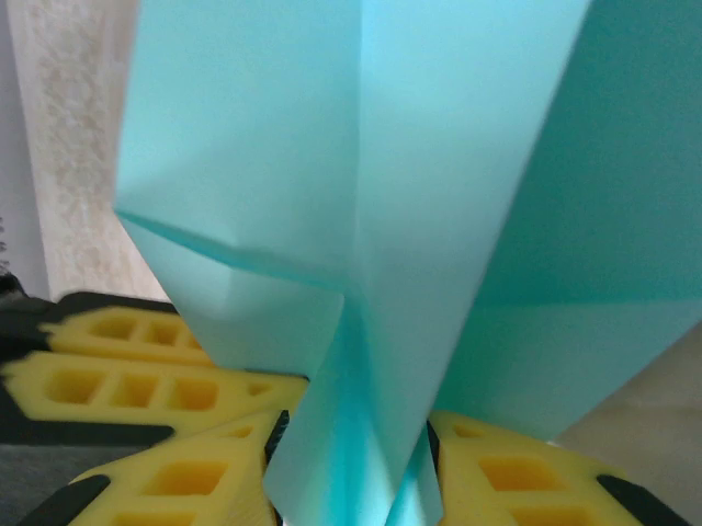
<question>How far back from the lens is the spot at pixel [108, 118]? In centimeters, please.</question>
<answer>28.3cm.</answer>
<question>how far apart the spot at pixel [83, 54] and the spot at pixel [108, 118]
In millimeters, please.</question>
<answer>63mm.</answer>
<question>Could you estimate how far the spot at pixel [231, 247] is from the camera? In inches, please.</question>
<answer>3.5in.</answer>
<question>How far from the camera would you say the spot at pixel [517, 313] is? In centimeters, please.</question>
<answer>9.2cm.</answer>
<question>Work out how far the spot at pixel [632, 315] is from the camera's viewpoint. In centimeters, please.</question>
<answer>8.0cm.</answer>
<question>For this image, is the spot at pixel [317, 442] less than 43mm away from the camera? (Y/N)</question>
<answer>N.</answer>
